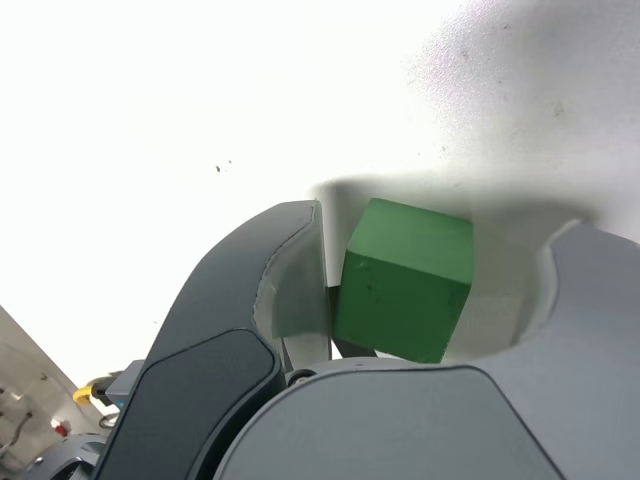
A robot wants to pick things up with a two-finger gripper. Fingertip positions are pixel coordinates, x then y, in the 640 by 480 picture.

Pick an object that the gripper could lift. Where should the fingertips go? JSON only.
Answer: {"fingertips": [[331, 241], [487, 283]]}

